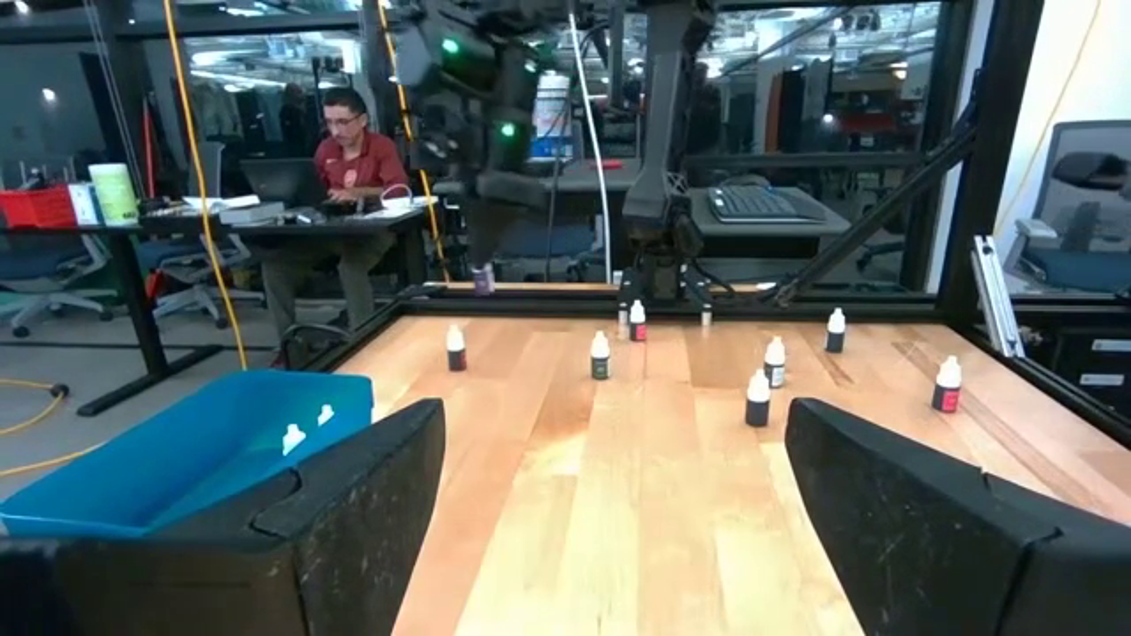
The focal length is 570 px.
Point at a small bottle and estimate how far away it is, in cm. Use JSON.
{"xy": [948, 382], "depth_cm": 49.7}
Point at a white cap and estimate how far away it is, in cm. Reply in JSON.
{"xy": [774, 352], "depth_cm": 55.5}
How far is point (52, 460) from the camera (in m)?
1.821
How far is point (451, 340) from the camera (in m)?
0.614
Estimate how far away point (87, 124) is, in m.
3.338
